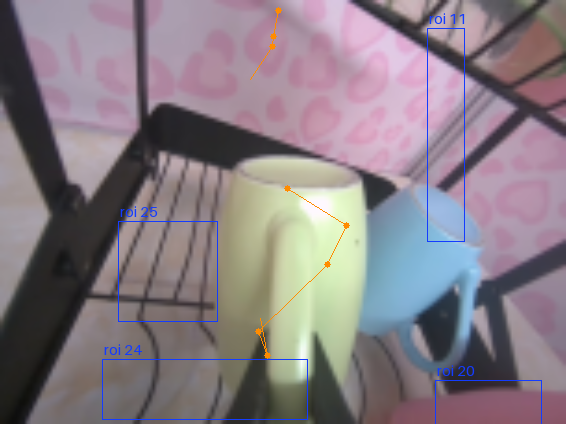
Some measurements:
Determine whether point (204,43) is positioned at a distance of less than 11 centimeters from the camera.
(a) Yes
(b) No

b

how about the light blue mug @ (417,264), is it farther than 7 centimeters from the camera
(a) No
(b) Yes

b

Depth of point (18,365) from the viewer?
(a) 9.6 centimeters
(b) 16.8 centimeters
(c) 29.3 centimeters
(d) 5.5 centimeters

a

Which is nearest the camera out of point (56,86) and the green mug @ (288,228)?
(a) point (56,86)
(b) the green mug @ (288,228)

b

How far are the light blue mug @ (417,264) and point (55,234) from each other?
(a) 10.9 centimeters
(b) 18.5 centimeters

b

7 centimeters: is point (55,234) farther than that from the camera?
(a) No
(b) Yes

b

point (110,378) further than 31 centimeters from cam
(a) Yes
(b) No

b

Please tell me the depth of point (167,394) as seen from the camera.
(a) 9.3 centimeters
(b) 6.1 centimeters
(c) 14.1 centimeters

c

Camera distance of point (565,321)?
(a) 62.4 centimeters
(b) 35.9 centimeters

b

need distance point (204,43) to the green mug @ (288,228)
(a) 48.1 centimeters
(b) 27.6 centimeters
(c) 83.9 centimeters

b

